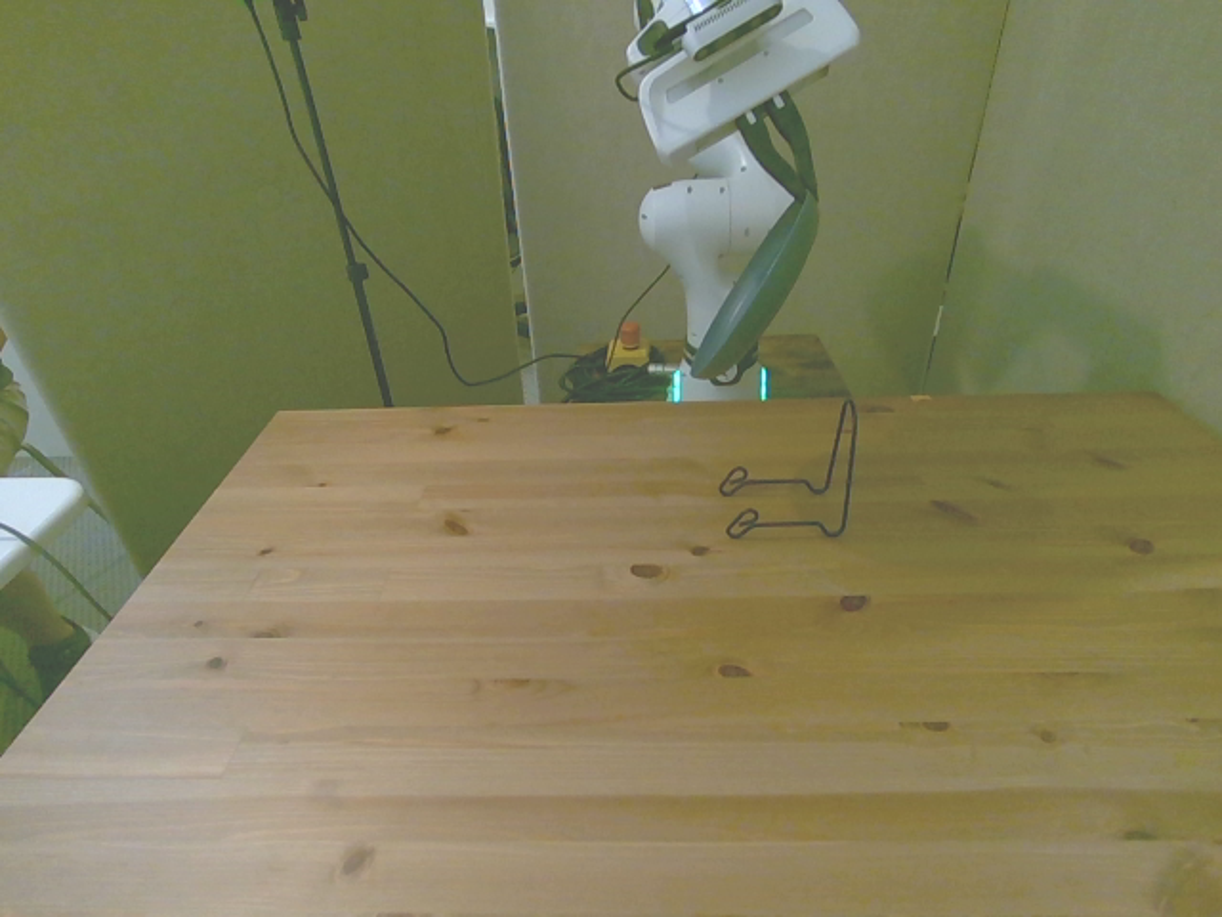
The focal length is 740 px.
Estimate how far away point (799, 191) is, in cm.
65.5
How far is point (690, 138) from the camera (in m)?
0.682
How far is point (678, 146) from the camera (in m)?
0.686
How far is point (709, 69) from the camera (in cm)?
66.1
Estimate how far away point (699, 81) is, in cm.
66.2
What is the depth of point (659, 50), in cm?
66.3
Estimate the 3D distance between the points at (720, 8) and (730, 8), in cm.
0.8
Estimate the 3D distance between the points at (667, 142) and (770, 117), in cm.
9.5
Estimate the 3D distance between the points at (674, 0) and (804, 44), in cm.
11.9
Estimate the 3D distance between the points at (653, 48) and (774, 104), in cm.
11.8
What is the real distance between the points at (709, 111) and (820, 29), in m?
0.113
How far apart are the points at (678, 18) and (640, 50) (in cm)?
4.1
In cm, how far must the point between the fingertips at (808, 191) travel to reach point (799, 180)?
1.6
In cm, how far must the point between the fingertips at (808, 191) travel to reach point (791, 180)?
2.0
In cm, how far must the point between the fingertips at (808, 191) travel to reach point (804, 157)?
2.9
